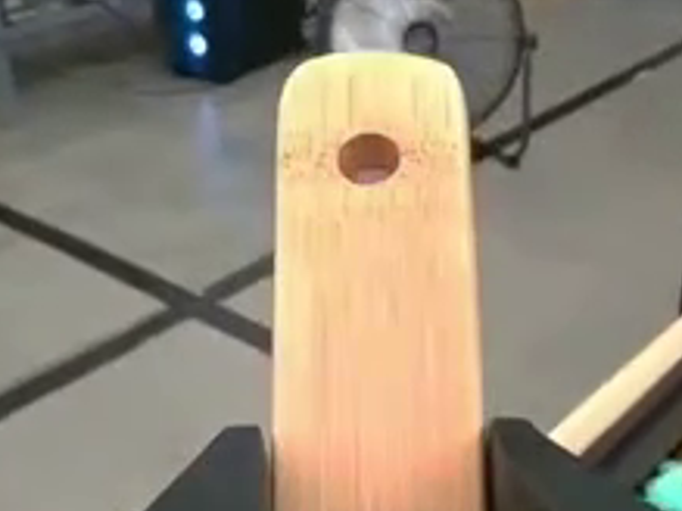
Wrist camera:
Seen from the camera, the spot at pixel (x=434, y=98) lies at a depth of 12 cm.
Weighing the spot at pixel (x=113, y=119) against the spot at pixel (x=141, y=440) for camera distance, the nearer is the spot at pixel (x=141, y=440).
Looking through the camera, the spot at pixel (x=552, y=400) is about 182 cm away.
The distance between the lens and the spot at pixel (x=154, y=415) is 180 cm.
